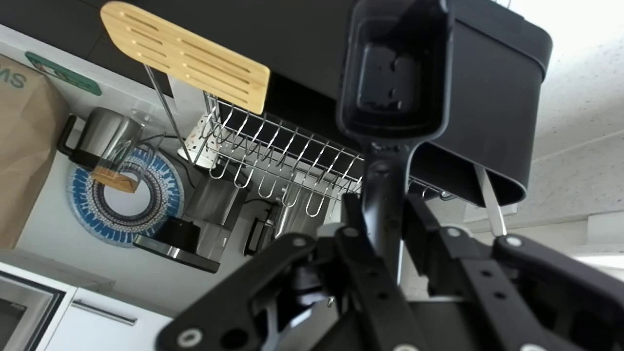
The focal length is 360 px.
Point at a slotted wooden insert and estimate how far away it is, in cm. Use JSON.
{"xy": [150, 39], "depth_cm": 22.5}
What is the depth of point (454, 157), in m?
0.303
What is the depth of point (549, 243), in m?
0.499
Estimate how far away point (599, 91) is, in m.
0.395
